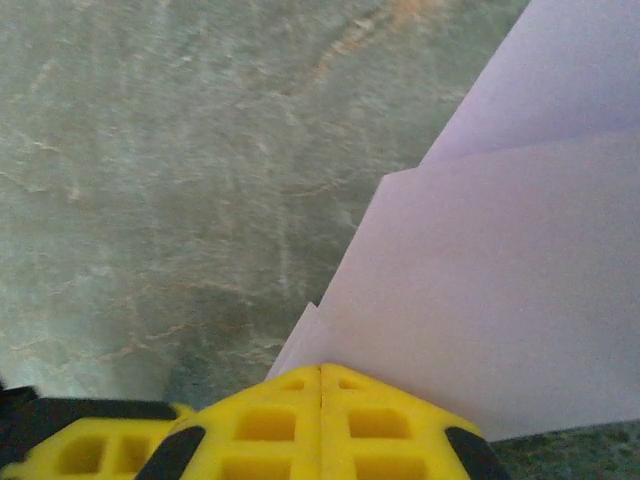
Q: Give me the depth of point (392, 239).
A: 3.2 inches
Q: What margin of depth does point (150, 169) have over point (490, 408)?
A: 2.3 inches
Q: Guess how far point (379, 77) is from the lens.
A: 3.1 inches
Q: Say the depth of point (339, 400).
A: 2.9 inches
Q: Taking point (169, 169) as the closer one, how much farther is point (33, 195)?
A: 2.6 inches
